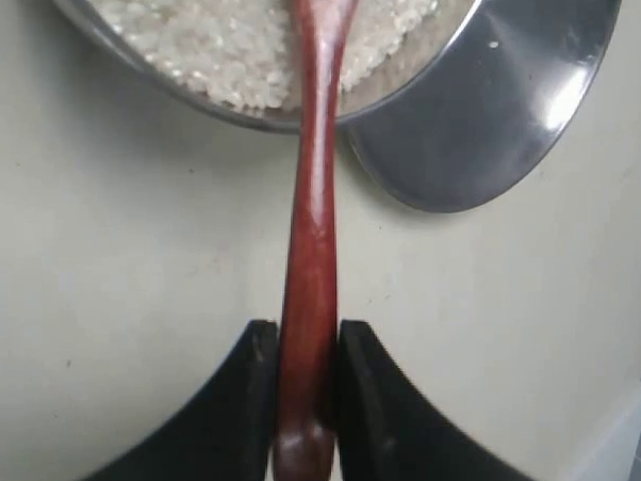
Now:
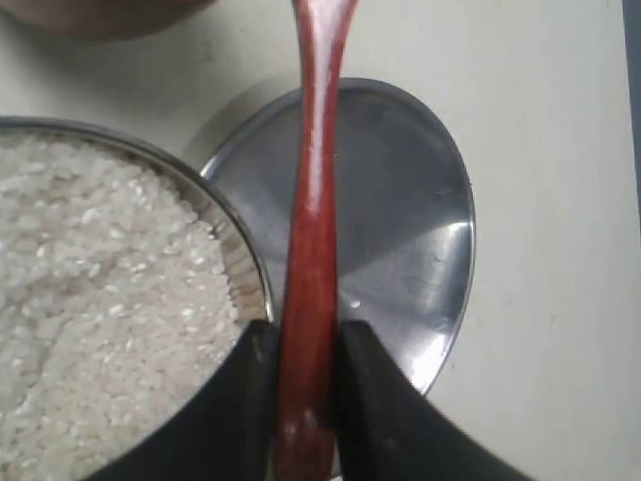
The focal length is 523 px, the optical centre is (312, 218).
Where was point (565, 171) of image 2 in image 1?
out of view
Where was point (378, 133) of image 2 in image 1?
out of view
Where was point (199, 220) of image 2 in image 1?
out of view
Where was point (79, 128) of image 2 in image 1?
out of view
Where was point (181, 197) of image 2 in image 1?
out of view
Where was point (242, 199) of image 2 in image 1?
out of view
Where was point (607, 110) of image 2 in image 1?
out of view
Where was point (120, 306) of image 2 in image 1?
out of view
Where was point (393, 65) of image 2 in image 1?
out of view
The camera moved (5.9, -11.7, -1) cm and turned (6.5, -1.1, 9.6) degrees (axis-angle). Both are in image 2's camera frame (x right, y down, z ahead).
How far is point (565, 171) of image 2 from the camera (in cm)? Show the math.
Match in image 1: out of view, so can't triangulate
Depth by eye ≈ 41.8 cm
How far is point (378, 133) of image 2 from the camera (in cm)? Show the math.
Match in image 1: out of view, so can't triangulate
Depth by eye ≈ 25.9 cm
